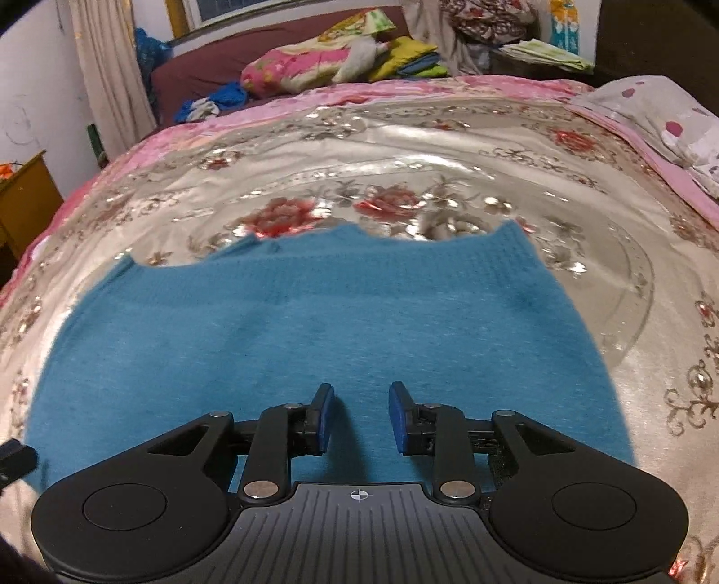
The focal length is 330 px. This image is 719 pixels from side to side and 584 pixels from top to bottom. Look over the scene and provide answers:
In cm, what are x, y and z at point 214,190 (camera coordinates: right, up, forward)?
(-22.7, 18.6, 46.3)

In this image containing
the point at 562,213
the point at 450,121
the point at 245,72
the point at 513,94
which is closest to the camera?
the point at 562,213

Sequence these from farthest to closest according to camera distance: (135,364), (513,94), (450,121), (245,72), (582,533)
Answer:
(245,72) → (513,94) → (450,121) → (135,364) → (582,533)

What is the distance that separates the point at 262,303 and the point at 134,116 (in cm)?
220.1

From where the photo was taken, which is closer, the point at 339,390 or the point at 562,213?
the point at 339,390

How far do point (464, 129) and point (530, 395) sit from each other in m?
0.515

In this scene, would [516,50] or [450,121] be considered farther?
[516,50]

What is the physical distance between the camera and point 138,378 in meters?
0.197

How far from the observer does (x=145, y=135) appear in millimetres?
1585

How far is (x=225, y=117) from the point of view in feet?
2.865

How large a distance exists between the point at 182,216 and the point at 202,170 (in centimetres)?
16.3

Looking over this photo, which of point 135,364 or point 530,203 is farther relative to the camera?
point 530,203

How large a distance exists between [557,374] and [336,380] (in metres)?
0.128

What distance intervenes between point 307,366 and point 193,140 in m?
0.828

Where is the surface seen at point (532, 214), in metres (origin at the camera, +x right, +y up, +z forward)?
(0.195, 0.109, 0.335)

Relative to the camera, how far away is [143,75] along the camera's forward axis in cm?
138.8

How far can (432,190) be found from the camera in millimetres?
380

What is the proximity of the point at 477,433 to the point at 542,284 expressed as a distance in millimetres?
158

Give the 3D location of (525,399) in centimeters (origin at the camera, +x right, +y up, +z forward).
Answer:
(9.1, -4.9, 16.5)

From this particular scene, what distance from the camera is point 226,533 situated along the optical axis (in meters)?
0.044

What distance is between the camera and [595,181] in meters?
0.391

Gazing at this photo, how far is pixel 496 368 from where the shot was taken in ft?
0.590

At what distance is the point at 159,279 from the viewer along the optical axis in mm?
267
